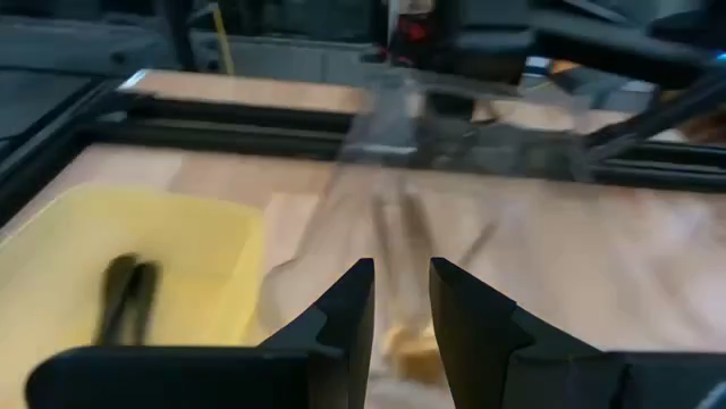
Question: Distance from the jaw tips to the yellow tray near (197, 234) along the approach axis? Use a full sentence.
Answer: The forward distance from the fingertips along the approach axis to the yellow tray is 126 millimetres.

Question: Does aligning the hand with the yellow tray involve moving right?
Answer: No

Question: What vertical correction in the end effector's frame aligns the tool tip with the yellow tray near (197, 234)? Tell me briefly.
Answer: Go 44 millimetres down.

